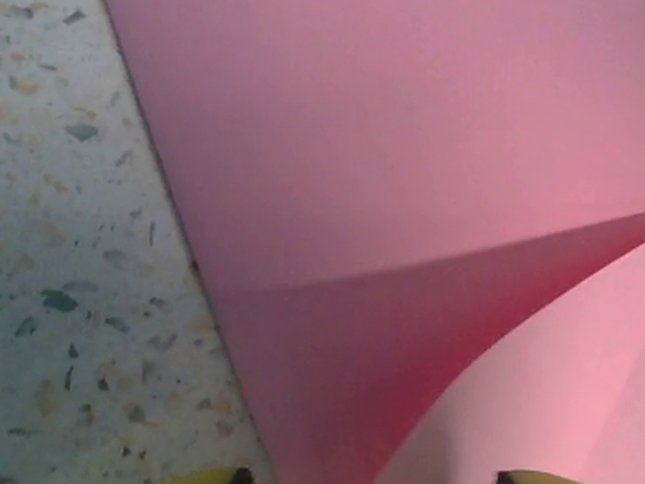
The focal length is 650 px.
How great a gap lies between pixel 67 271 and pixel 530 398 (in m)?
0.094

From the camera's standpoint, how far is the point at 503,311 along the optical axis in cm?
13.3

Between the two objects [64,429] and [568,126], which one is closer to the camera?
[64,429]

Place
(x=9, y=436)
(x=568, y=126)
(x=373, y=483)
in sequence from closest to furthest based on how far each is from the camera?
1. (x=9, y=436)
2. (x=373, y=483)
3. (x=568, y=126)

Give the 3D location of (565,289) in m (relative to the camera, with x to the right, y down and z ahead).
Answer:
(0.054, 0.011, 0.140)

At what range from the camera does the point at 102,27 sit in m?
0.106

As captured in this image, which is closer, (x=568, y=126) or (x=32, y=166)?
(x=32, y=166)

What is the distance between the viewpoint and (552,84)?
141mm

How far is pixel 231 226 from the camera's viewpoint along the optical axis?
11.3 cm

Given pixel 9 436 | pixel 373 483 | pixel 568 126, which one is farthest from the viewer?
pixel 568 126

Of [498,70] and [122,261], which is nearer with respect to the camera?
[122,261]

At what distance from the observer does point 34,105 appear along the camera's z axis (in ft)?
0.334

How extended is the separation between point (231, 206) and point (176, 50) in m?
0.027

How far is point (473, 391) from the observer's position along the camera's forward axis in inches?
5.07

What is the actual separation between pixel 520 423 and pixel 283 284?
60 mm

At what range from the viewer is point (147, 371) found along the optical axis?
107 mm

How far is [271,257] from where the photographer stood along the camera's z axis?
11.5cm

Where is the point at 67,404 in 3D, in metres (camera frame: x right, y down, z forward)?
(-0.039, 0.025, 0.102)

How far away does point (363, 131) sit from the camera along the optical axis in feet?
0.403

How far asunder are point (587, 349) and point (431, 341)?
4.2cm

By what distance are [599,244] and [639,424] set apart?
0.148 ft

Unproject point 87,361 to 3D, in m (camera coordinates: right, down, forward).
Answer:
(-0.037, 0.019, 0.103)
